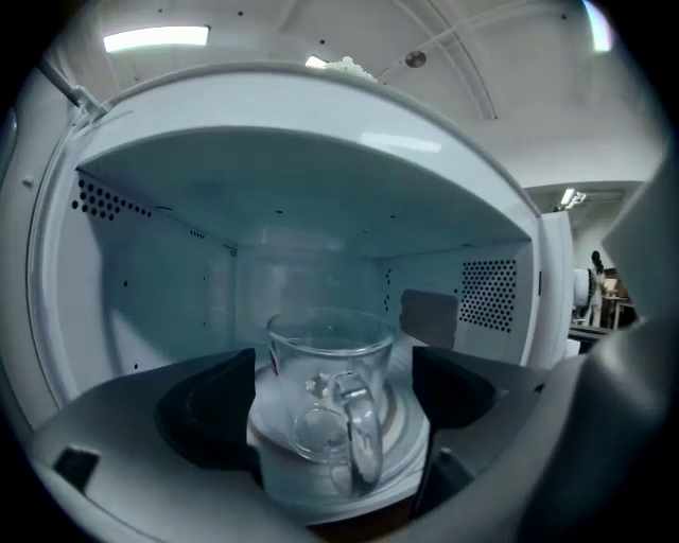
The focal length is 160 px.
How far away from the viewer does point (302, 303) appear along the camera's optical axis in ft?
0.972

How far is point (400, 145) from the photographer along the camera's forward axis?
4.7cm

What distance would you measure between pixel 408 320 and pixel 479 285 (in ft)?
0.417

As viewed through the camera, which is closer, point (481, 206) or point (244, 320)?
point (481, 206)

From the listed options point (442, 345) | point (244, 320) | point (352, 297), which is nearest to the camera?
point (442, 345)

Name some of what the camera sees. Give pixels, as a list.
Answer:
- glass cup (326, 393)

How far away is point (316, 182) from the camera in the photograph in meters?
0.068

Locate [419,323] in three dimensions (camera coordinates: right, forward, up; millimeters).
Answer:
(119, 214, -77)

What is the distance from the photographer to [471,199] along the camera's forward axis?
0.202 ft

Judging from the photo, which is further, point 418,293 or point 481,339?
point 418,293

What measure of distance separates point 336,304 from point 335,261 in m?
0.086

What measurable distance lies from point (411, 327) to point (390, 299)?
71 mm

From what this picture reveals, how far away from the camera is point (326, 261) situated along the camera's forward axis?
0.303m

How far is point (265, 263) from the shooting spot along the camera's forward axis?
0.273 metres

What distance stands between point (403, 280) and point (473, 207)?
0.619 ft

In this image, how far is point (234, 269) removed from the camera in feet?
0.825

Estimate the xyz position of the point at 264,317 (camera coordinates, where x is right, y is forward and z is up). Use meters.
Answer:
(-0.135, 0.272, -0.085)

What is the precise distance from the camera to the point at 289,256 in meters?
0.283
